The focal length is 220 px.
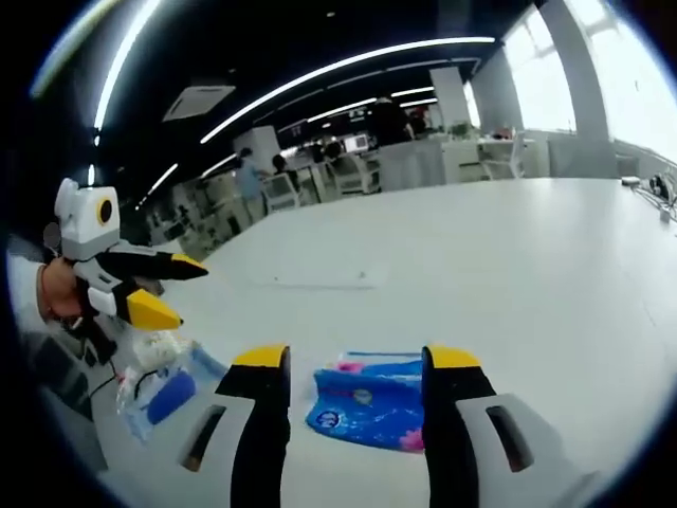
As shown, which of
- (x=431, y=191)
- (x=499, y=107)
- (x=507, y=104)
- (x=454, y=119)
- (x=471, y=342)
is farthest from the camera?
(x=454, y=119)

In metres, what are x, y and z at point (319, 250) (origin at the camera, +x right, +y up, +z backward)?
(-0.076, -0.009, -0.551)

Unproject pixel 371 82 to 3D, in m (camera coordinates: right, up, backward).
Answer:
(0.508, 3.954, -4.321)

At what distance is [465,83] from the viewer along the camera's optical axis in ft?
13.166

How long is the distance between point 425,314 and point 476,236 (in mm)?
232

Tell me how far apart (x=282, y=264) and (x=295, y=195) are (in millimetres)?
2505

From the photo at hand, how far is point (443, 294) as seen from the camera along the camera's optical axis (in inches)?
11.60

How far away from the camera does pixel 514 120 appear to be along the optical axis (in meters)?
2.889

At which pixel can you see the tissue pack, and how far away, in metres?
(366, 400), 0.176 metres

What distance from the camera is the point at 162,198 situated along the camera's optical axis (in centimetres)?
361.6

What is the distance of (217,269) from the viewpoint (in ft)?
2.076

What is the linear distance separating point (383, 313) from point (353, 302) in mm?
57

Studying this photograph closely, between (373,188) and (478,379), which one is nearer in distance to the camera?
(478,379)

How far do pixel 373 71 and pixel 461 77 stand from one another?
233.6cm

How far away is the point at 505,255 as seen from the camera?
322 mm

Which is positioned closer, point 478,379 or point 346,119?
point 478,379

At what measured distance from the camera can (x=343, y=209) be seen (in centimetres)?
83.8

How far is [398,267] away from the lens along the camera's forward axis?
1.280ft
